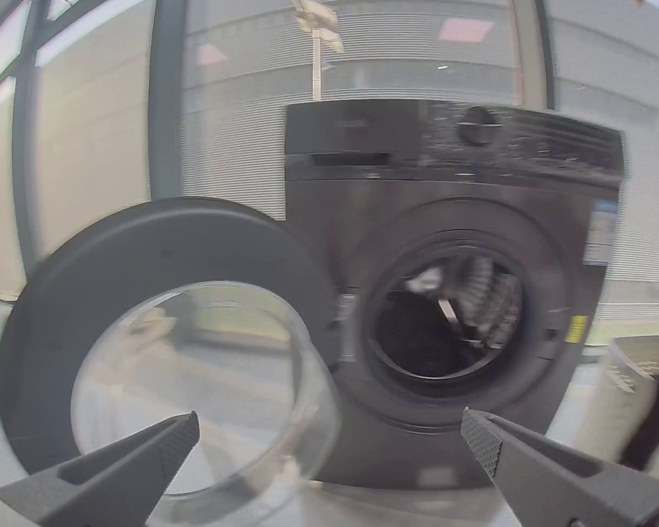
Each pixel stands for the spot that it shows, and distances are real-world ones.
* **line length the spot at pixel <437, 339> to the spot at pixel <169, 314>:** 57 centimeters
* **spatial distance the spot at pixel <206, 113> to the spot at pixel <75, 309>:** 118 centimeters
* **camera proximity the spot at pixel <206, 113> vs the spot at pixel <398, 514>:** the spot at pixel <398, 514>
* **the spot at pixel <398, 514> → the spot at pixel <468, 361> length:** 41 centimeters
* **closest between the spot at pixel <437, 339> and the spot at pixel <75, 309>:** the spot at pixel <75, 309>
